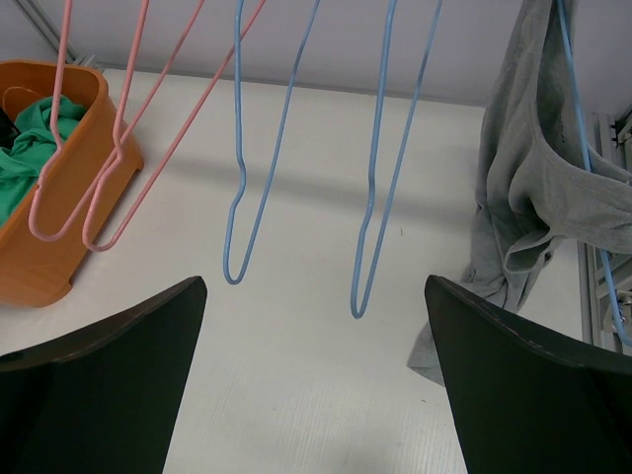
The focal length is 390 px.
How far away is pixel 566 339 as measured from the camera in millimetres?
86

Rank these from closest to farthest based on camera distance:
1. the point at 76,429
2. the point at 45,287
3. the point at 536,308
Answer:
the point at 76,429
the point at 536,308
the point at 45,287

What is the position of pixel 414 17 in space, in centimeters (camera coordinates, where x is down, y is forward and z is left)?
(-36.0, 61.2, -15.6)

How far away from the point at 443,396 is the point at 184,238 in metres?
0.456

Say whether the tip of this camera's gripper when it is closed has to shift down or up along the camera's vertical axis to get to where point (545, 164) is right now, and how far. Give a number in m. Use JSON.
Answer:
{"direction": "up", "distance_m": 0.087}

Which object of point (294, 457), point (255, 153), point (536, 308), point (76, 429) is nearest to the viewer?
point (76, 429)

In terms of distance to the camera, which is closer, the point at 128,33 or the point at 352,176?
the point at 352,176

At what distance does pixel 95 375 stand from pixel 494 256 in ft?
1.775

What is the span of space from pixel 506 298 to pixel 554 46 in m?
0.299

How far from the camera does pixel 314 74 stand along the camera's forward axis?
2.506 ft

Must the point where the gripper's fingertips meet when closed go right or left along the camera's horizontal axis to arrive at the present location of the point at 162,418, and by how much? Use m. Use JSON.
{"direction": "left", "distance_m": 0.044}

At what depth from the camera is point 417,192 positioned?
627 millimetres

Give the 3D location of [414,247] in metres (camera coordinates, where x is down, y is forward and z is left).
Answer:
(0.008, 0.581, -0.147)

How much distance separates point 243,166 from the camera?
685 millimetres

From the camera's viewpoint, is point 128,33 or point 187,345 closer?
point 187,345

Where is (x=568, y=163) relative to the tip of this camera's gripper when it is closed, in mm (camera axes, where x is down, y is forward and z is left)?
(-79, 147, -197)

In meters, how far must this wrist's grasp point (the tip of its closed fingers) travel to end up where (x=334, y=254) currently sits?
0.442

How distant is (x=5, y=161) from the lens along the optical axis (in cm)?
49.9

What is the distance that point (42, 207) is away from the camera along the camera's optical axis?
51.3cm

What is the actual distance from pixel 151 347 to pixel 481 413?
0.090 metres

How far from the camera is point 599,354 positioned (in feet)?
0.252

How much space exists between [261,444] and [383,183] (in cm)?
42.8

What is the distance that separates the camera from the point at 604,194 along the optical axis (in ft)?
0.789

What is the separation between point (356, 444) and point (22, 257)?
0.495m

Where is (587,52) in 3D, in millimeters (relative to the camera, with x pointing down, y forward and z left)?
(-292, 589, -417)

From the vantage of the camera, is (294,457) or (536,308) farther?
(536,308)

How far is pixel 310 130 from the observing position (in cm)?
71.7
